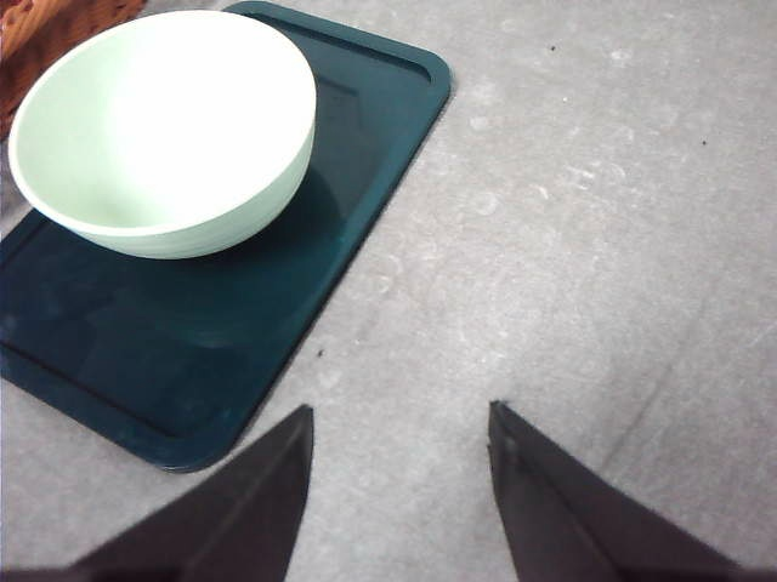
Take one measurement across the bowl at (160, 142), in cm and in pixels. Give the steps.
Physical span ≈ 13.0 cm
Edges: (10, 133), (313, 133)
Apparent span = 313 - 10 = 303 px
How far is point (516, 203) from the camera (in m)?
0.29
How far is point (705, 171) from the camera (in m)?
0.30
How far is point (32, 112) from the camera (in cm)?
24.6
